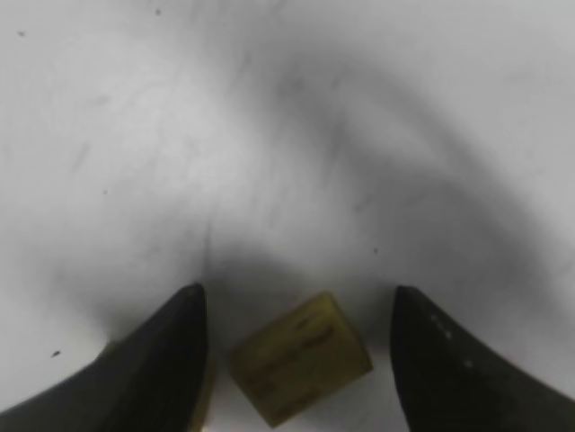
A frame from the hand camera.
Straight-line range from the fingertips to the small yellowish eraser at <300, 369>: 0.010 meters.
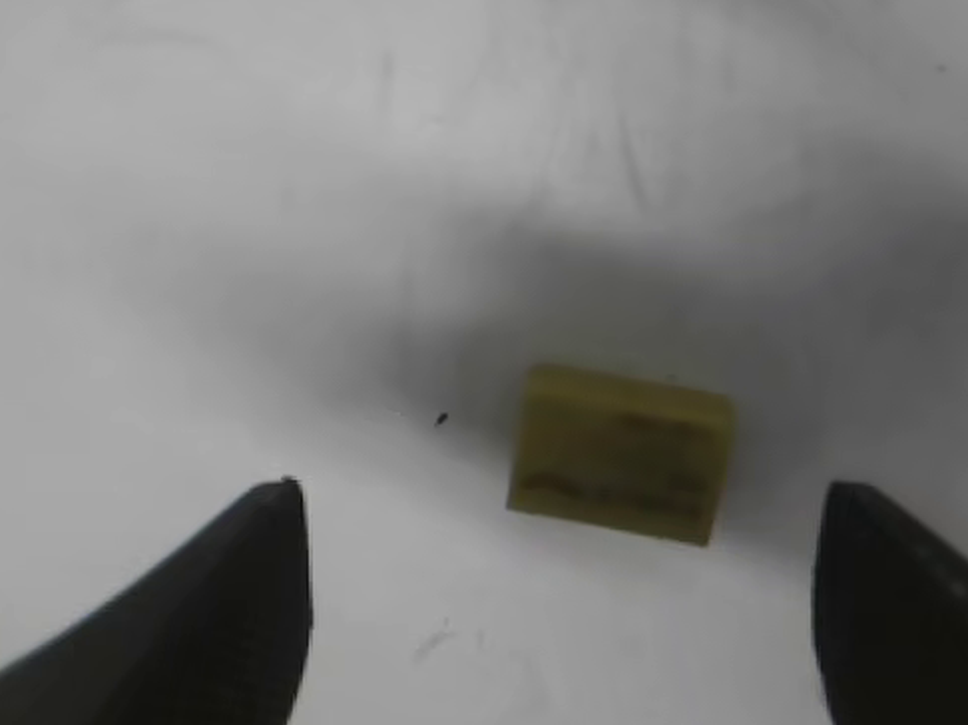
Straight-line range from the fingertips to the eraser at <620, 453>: 0.029 meters.
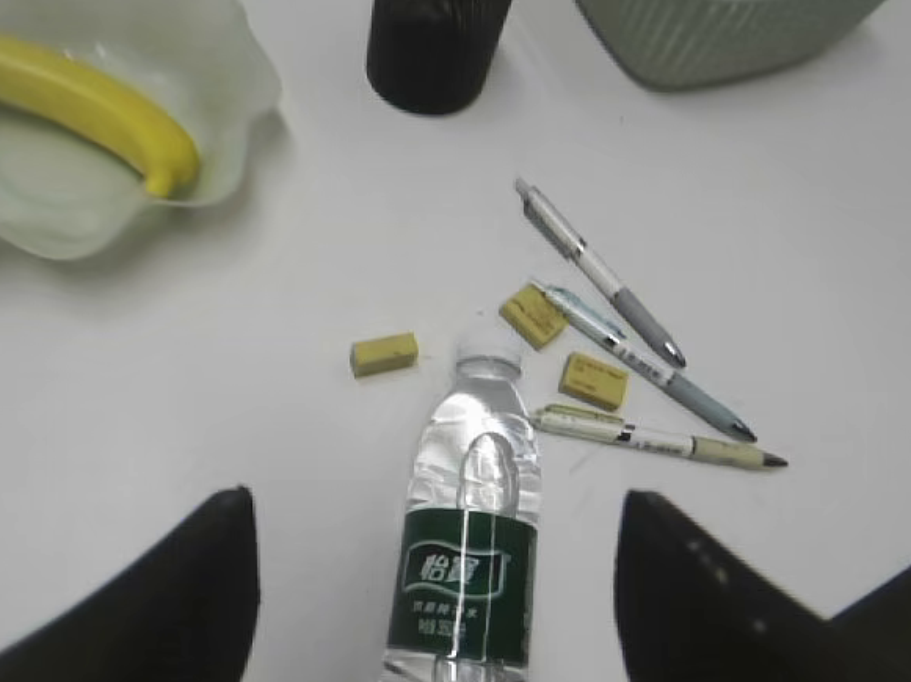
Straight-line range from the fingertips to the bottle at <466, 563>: 0.197 meters.
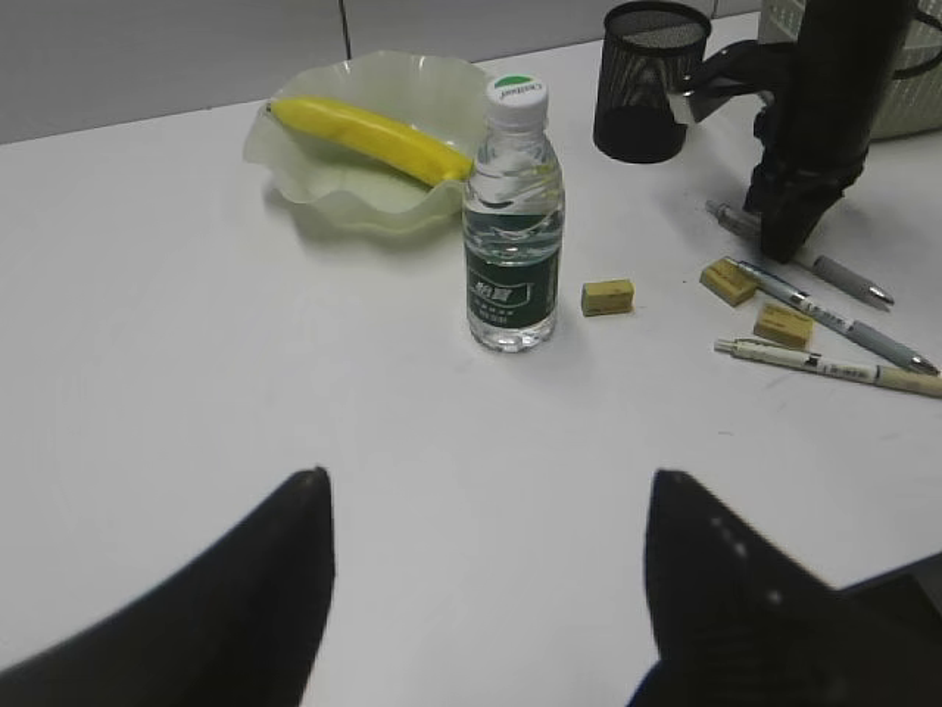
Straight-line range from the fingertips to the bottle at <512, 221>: 0.287 meters.
